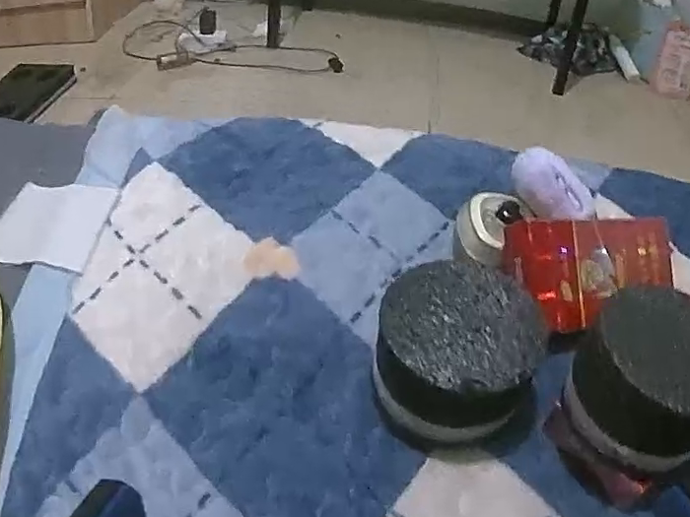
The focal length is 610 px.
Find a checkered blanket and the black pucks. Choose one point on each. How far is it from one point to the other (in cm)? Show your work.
Checkered blanket: at (307, 452), depth ≈ 24.1 cm
Black pucks: at (461, 327), depth ≈ 23.0 cm
Difference in the image plane ≈ 7.9 cm
Depth difference = 24.1 - 23.0 = 1.1 cm
Total distance = √(difference in the image plane² + depth difference²) = √(7.9² + 1.1²) = 8.0 cm
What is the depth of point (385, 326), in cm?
22.9
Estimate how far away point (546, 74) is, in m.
1.57
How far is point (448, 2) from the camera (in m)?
1.73
